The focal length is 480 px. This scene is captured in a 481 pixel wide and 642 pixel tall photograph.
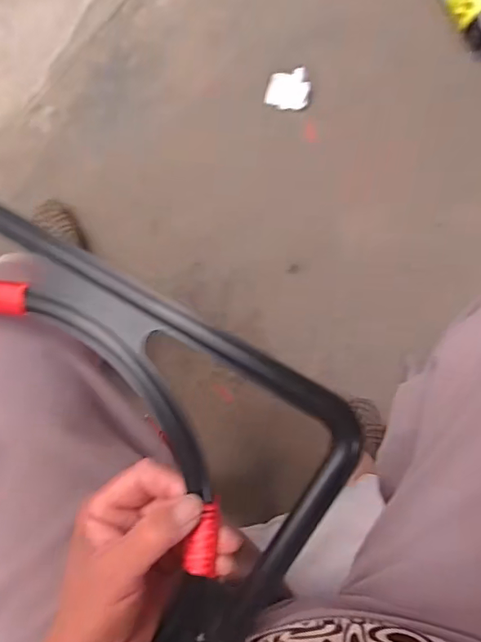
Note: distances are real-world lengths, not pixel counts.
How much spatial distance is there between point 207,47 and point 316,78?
188 millimetres

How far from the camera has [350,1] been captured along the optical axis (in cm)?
87.0

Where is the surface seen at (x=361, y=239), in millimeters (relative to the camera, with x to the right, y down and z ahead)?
(197, -125, 859)

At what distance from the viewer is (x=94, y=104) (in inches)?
33.76

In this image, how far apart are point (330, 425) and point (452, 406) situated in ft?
0.744

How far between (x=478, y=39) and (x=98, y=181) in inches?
26.57

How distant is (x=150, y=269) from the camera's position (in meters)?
0.831

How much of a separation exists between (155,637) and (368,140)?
2.658 feet

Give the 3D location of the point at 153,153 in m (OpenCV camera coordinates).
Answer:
(-0.153, -0.273, 0.862)

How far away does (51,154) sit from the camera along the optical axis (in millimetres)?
829

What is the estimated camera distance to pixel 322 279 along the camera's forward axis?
0.856 metres

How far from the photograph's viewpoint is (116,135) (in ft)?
2.805

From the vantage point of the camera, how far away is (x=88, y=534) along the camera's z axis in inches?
10.04

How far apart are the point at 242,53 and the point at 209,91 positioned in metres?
0.079

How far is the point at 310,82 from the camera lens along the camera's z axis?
878 millimetres

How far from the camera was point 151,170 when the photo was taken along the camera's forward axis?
0.857m

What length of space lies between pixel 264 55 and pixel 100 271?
2.446 ft

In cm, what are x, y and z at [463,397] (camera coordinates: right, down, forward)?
(18.5, 6.9, 41.6)
